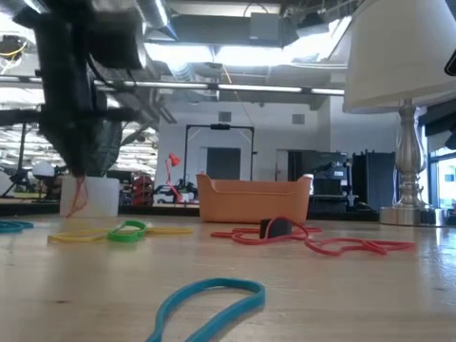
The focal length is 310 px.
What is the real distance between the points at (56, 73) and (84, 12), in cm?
8.7
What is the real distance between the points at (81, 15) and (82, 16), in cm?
0.2
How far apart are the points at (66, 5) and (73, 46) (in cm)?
5.8
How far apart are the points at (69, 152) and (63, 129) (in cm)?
3.2
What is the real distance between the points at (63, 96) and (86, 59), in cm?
6.2
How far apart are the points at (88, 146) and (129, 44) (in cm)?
15.7
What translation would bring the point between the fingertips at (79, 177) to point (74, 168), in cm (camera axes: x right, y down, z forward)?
0.1, -1.2, -1.4
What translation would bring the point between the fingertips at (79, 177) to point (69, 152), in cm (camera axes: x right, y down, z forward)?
-0.4, -3.5, -1.8
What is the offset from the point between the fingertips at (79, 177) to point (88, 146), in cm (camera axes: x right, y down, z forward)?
1.4, -4.4, -0.1
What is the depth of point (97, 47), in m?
0.39
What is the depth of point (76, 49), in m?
0.40
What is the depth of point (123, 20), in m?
0.40
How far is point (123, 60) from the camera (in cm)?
41.1
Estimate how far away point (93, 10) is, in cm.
39.7
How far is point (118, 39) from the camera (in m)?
0.39
